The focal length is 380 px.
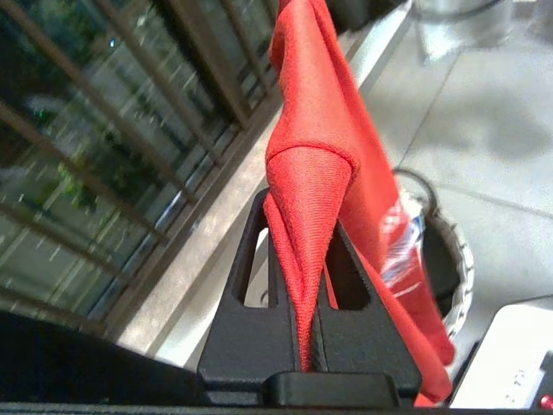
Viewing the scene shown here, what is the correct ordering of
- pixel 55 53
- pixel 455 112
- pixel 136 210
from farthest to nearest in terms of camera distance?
pixel 455 112 → pixel 136 210 → pixel 55 53

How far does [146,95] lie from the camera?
833 millimetres

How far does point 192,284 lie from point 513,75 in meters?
1.21

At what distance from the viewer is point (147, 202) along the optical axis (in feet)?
3.02

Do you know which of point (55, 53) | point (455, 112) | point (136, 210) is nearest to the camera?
point (55, 53)

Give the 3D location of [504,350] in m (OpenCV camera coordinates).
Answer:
(0.430, 0.271, 0.721)

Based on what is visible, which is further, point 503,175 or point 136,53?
point 503,175

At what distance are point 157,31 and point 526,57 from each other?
1183 mm

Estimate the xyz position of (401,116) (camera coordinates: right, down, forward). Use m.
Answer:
(0.432, -0.315, 1.320)

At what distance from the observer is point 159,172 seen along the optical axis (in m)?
0.91

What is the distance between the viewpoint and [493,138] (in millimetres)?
1168

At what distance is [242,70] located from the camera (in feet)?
3.35

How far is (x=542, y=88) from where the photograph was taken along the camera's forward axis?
3.908 feet

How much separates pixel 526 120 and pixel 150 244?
115.5 cm

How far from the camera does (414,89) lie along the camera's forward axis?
1363mm

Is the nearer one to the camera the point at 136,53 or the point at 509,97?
the point at 136,53

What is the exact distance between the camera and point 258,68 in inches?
39.95

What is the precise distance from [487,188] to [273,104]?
660mm

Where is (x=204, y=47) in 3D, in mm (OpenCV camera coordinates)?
(-167, -368, 853)

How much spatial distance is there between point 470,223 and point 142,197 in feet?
2.90

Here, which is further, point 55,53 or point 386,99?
point 386,99

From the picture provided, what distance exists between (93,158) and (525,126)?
120.4 centimetres

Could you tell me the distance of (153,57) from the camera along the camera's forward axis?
813 mm
